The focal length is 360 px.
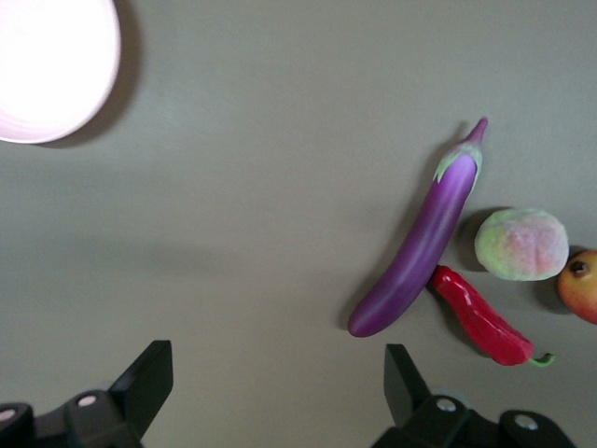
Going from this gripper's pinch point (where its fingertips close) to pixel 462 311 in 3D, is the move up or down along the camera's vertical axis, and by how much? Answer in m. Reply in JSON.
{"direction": "down", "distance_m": 0.024}

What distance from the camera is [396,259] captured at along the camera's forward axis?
1.209 feet

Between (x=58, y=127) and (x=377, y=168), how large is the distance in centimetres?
32.2

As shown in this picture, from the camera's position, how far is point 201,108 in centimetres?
36.4

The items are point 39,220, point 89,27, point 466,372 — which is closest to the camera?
point 89,27

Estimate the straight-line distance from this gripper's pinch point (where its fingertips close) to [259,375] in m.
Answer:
0.284

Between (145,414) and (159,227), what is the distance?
0.288 metres

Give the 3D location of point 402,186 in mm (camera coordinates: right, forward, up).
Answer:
(105, 377, 44)

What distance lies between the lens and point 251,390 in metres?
0.427

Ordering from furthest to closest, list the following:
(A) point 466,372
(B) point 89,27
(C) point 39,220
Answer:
(A) point 466,372 > (C) point 39,220 > (B) point 89,27

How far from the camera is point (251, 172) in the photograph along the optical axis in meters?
0.376

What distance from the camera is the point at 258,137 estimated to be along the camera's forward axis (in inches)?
14.53

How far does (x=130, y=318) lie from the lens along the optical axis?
412 millimetres

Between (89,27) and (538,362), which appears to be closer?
(89,27)

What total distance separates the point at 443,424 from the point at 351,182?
0.979 feet

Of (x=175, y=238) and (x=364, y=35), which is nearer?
(x=364, y=35)

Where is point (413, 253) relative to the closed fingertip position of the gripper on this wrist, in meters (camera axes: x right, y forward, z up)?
(0.120, 0.190, 0.037)

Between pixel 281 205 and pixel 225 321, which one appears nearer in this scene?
pixel 281 205

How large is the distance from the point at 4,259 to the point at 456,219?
0.488 m

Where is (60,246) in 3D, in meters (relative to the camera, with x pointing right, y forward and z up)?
(-0.267, 0.396, -0.021)

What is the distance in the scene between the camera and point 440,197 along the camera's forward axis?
34.6 centimetres

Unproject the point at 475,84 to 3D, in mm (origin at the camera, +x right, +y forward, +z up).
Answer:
(172, 355, 142)

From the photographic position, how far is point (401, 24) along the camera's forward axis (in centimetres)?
34.6

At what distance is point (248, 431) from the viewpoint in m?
0.438

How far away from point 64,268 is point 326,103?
0.338 m

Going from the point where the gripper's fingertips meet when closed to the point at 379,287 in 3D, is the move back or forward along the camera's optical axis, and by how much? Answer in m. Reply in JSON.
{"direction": "forward", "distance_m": 0.207}

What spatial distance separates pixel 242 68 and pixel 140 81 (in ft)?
0.339
